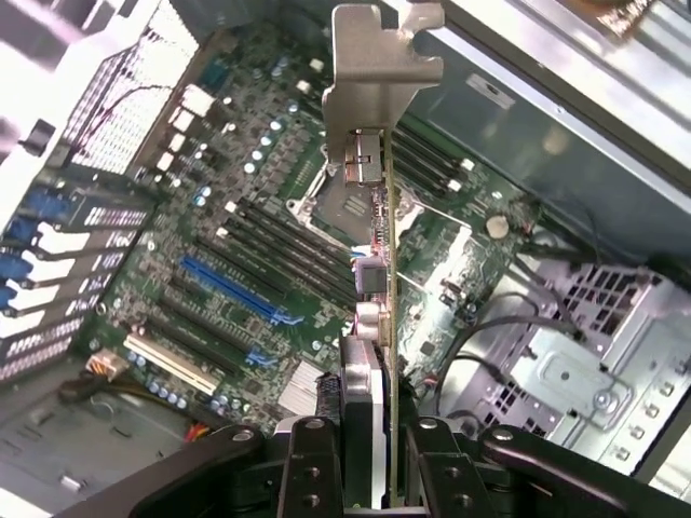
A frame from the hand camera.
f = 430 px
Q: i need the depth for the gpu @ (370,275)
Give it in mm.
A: I'd say 134 mm.
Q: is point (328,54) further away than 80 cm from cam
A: no
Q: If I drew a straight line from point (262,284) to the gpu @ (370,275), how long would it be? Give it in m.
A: Roughly 0.237 m.
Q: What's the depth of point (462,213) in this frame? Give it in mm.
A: The camera is 369 mm from point (462,213).
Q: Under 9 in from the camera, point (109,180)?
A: no
